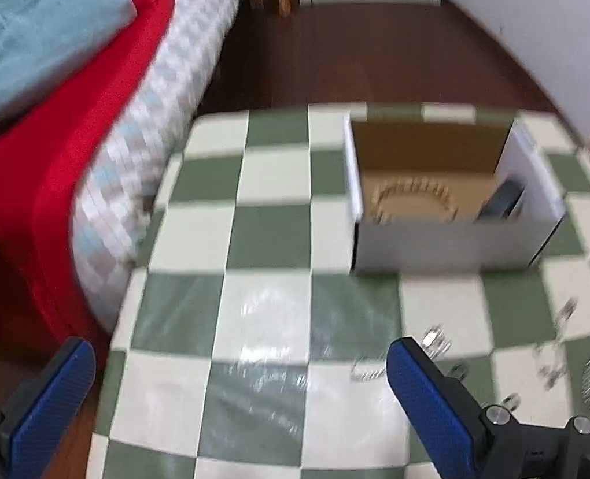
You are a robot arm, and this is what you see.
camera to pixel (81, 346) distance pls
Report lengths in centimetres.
approximately 8.8 centimetres

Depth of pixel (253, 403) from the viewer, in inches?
approximately 9.6 inches

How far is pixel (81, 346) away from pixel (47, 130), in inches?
approximately 18.5 inches

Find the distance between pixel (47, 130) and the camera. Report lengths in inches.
approximately 15.9 inches

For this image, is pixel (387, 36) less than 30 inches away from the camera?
no

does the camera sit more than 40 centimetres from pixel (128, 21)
yes

